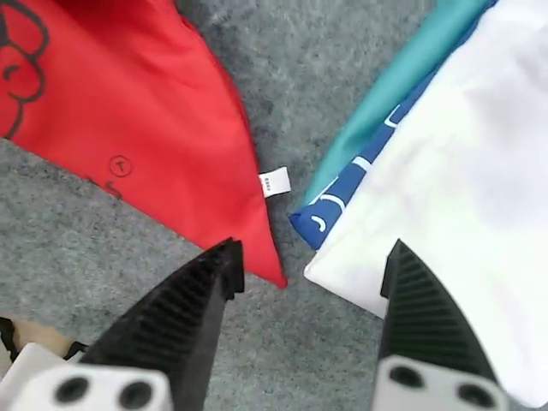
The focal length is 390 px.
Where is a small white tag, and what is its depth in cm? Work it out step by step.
Pixel: (274, 181)
Opposite edges: (262, 185), (288, 178)
Span in the image = √((288 - 262)² + (185 - 178)²) = 27 px
Real span ≈ 1.6 cm
Distance from the camera = focal length × real span / span in the image = 390 × 1.6 / 27 = 23.1 cm
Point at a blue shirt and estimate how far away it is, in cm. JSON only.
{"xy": [342, 193], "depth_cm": 20.3}
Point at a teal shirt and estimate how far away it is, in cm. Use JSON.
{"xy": [385, 95], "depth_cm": 20.4}
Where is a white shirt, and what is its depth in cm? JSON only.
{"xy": [462, 154], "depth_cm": 18.8}
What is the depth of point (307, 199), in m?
0.220
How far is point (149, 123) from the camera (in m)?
0.200
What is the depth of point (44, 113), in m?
0.194
